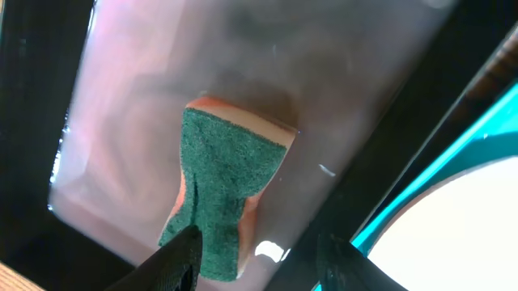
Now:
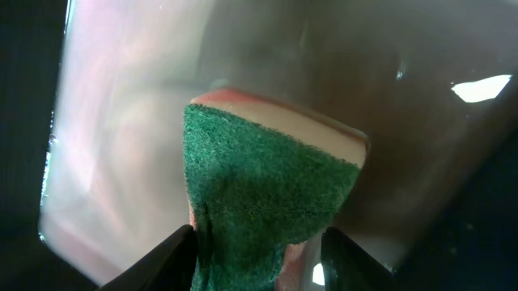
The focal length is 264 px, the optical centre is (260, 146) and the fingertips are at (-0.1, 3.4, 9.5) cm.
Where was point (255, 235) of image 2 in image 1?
[226, 188]
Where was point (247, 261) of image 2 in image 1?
[220, 205]
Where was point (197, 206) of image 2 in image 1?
[187, 173]
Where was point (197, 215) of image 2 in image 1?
[188, 179]
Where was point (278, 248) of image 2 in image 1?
[240, 199]
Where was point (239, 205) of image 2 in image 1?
[216, 170]
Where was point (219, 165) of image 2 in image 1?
[204, 146]
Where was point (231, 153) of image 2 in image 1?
[212, 139]
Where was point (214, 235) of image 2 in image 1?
[198, 191]
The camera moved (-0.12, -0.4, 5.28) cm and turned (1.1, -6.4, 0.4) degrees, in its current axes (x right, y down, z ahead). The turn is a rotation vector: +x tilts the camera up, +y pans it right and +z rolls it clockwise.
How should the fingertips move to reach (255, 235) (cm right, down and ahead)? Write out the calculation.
In image 1: (226, 188)
Lens distortion: small
Without the rotation = (226, 188) rotated by (-1.1, 6.4, -0.4) degrees = (256, 193)
Shift in y = 193 − 235 = -42 px
Pixels from centre = 193 − 146 = 47 px
Depth = (focal length × move down − pixels from centre × move ahead) ÷ shift = (264 × (-0.4) − 47 × 5.28) ÷ (-42) = (-105.6 − 248.16) ÷ (-42) = -353.76 ÷ (-42) = 8.4 cm
Right of the camera = (x − centre x) × depth ÷ focal length = (255 − 260) × 8.4 ÷ 264 = -0.2 cm
Down from the camera = (y − centre y) × depth ÷ focal length = (235 − 146) × 8.4 ÷ 264 = 2.8 cm
From the fingertips = (right, down, depth) − fingertips = (-0.2, 2.8, 8.4) − (-0.1, 3.4, 9.5) = (-0.1, -0.6, -1.1) cm
Would closing now pinch that exact spot? yes
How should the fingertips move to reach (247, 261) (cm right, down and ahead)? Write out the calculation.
In image 1: (220, 205)
Lens distortion: small
Without the rotation = (220, 205) rotated by (-1.1, 6.4, -0.4) degrees = (250, 210)
Shift in y = 210 − 261 = -51 px
Pixels from centre = 210 − 146 = 64 px
Depth = (focal length × move down − pixels from centre × move ahead) ÷ shift = (264 × (-0.4) − 64 × 5.28) ÷ (-51) = (-105.6 − 337.92) ÷ (-51) = -443.52 ÷ (-51) = 8.7 cm
Right of the camera = (x − centre x) × depth ÷ focal length = (247 − 260) × 8.7 ÷ 264 = -0.4 cm
Down from the camera = (y − centre y) × depth ÷ focal length = (261 − 146) × 8.7 ÷ 264 = 3.8 cm
From the fingertips = (right, down, depth) − fingertips = (-0.4, 3.8, 8.7) − (-0.1, 3.4, 9.5) = (-0.3, 0.4, -0.8) cm
Would closing now pinch that exact spot? yes
